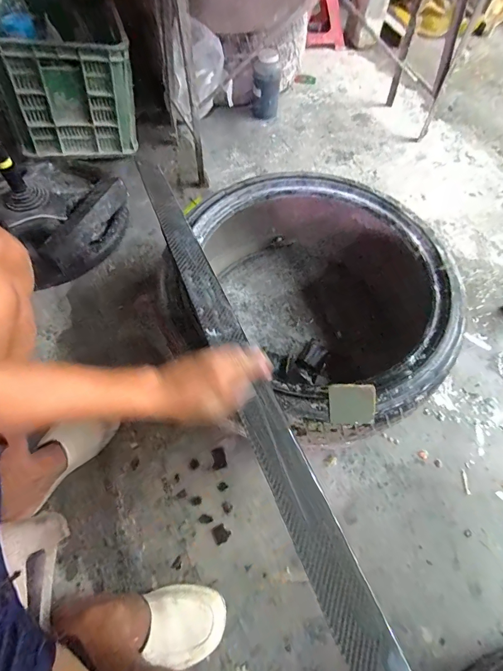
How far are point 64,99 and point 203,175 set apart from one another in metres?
0.420

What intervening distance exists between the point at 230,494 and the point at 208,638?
21.6cm

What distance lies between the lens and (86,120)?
3.387ft

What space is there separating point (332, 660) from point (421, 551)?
24.2 centimetres

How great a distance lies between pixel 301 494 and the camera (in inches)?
17.78

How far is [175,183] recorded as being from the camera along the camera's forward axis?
3.657 ft

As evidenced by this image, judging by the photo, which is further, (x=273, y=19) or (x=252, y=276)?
(x=273, y=19)

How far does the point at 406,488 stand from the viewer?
2.319 ft

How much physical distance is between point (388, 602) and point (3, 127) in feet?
4.832

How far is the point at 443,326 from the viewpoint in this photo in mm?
622

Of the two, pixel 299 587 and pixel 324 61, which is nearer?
pixel 299 587

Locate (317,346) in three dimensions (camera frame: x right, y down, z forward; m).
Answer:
(0.155, 0.026, 0.826)

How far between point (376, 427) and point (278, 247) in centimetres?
57.2

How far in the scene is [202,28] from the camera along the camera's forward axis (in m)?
1.059

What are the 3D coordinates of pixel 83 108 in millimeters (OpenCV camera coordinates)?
(-484, -652, 1005)

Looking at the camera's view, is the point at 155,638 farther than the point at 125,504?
No

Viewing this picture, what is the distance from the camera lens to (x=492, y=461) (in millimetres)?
747

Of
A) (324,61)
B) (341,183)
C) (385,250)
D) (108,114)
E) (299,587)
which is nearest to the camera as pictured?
(299,587)

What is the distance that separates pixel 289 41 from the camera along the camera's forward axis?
1.192 metres

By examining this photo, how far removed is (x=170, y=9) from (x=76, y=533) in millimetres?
1169

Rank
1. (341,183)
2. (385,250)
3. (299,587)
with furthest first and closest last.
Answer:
1. (385,250)
2. (341,183)
3. (299,587)

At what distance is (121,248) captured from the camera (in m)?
0.973

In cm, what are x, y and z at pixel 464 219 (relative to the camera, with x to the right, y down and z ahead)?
(66.0, -35.8, 108.0)
